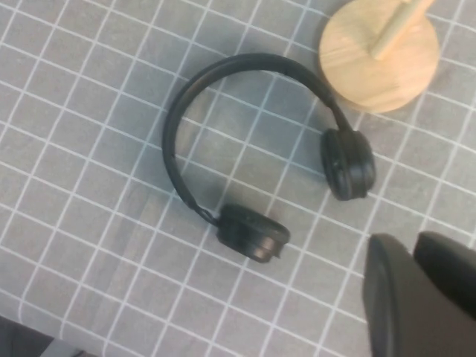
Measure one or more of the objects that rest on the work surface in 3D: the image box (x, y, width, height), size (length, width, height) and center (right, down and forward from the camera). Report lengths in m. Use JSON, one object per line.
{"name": "black headphones", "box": [162, 54, 214, 209], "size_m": [0.190, 0.179, 0.057], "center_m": [0.019, -0.032, 0.438]}

